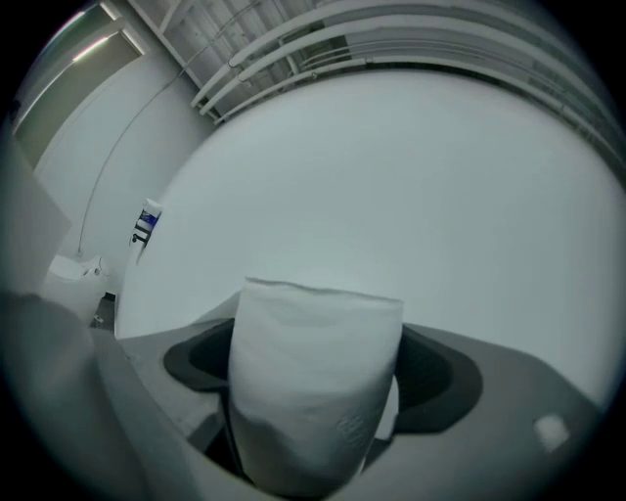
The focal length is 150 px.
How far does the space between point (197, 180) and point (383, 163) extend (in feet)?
2.331

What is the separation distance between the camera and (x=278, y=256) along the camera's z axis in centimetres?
16.7

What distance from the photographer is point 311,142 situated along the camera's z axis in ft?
0.866

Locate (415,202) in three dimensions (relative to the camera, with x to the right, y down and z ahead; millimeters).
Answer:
(107, -51, 136)

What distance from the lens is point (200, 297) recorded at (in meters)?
0.189

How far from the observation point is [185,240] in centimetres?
29.4

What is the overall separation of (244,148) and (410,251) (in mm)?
567

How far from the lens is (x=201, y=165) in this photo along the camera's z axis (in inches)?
24.15

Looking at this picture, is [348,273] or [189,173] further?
[189,173]

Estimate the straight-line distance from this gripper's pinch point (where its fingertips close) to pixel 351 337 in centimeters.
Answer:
5.5

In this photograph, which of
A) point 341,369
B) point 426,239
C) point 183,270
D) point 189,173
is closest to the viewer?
point 341,369

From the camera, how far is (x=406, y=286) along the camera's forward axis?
0.110 m

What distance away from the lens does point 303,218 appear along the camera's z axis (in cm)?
17.8

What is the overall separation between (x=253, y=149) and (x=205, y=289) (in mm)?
402

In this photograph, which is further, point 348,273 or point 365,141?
point 365,141

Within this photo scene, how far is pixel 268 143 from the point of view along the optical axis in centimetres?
35.1

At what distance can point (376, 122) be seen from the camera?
22.8cm

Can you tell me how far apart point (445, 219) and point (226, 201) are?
366 millimetres

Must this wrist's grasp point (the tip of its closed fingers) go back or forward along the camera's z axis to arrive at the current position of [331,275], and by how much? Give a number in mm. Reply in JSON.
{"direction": "forward", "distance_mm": 30}

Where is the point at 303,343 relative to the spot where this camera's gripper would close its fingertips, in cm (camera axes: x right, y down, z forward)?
(0.2, -1.2, -4.8)

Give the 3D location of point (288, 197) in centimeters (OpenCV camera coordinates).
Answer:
(-3.8, -7.6, 20.7)

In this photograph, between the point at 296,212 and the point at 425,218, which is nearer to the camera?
the point at 425,218

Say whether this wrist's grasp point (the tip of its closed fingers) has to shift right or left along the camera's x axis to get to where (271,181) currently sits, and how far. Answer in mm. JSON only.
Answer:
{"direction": "left", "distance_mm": 69}

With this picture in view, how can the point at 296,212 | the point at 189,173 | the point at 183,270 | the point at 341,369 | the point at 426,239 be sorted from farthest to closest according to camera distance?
the point at 189,173
the point at 183,270
the point at 296,212
the point at 426,239
the point at 341,369

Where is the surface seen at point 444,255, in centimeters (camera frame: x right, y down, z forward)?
(11.5, 0.6, 10.6)

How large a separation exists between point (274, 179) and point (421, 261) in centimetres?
24.9

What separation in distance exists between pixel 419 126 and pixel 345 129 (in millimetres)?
140
